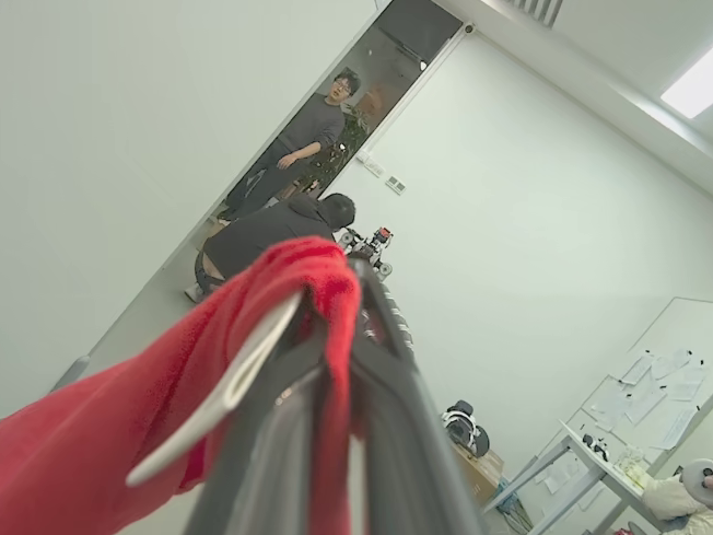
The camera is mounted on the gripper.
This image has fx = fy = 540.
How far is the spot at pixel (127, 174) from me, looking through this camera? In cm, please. 87.0 centimetres
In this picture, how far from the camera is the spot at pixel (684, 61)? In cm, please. 296.7 centimetres
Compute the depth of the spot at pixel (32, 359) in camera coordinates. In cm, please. 99.9 centimetres
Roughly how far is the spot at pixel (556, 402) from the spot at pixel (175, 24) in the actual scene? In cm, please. 363.0 centimetres
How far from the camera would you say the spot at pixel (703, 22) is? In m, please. 2.673 metres
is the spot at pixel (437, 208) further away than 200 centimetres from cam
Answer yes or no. Yes
